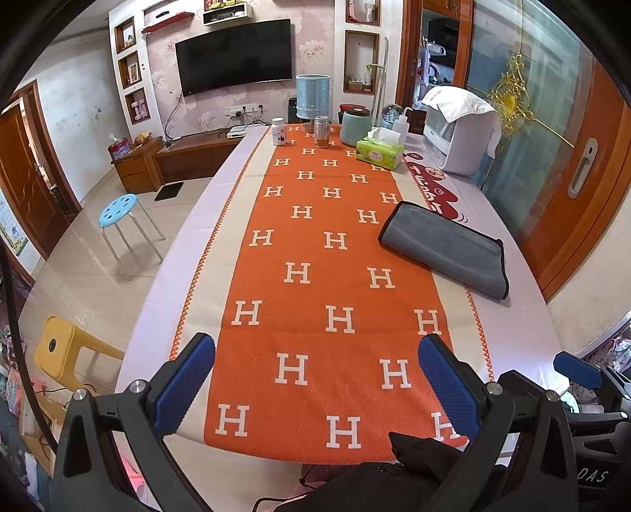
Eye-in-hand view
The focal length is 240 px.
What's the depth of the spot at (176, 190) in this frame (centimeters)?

200.2cm

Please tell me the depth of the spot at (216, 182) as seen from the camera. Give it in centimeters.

64.9cm

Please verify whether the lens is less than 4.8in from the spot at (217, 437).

No

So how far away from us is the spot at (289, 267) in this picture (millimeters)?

442mm

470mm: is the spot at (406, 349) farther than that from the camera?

No

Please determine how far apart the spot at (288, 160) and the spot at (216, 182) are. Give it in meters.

0.238m

